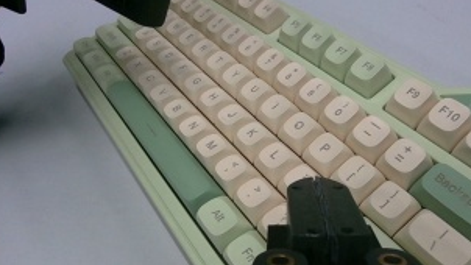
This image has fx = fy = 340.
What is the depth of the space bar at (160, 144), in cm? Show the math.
True span ≈ 1.6 cm
Edge pixels: (149, 154), (173, 135)
Span in the image = √((173 − 149)² + (154 − 135)²) = 31 px
Depth = focal length × true span ÷ span in the image = 340 × 1.6 ÷ 31 = 17.5 cm
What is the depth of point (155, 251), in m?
0.175
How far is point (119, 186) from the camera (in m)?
0.203
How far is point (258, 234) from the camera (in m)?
0.142
